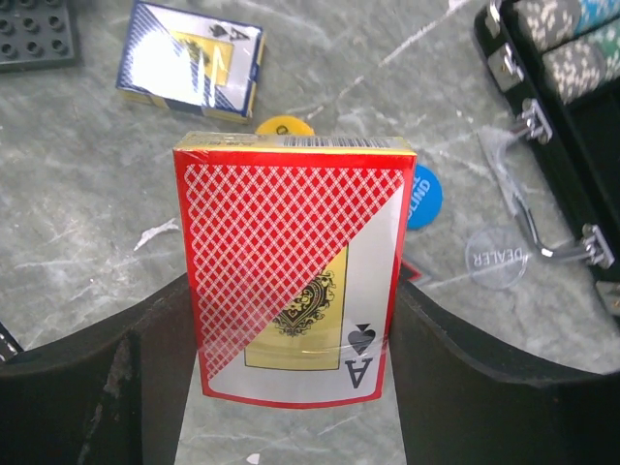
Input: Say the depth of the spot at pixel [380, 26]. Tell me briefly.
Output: Approximately 32.9 centimeters.
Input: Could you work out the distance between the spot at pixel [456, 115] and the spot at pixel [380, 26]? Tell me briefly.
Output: That's roughly 9.3 centimeters.
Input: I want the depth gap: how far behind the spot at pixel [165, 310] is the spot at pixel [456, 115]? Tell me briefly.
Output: Approximately 22.8 centimeters.
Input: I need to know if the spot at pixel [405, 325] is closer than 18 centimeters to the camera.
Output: Yes
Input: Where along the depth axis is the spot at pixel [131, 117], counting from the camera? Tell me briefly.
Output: 30.3 centimeters, roughly.
